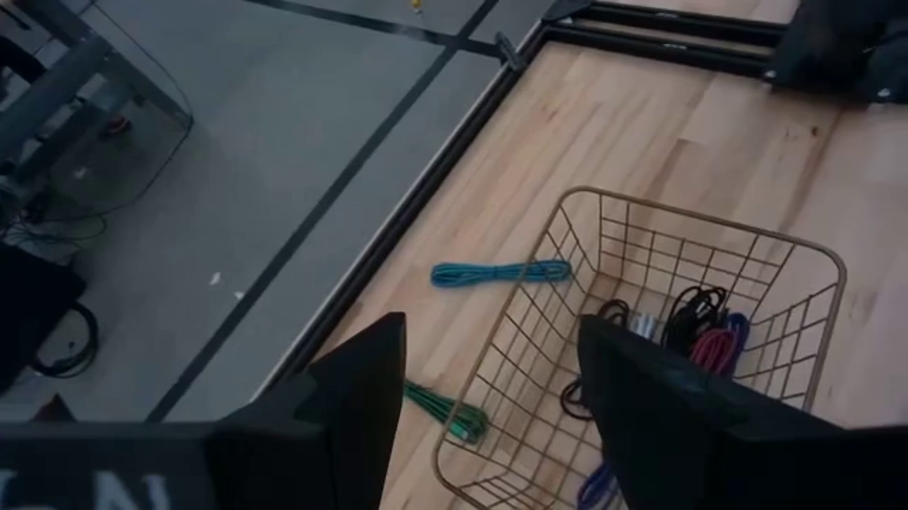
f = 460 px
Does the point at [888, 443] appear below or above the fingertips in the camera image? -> below
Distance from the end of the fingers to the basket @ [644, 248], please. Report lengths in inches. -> ~16.0 in
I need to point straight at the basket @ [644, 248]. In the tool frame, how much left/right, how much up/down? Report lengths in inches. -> 7.2 in to the right / 3.8 in down
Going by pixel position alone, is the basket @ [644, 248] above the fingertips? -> yes
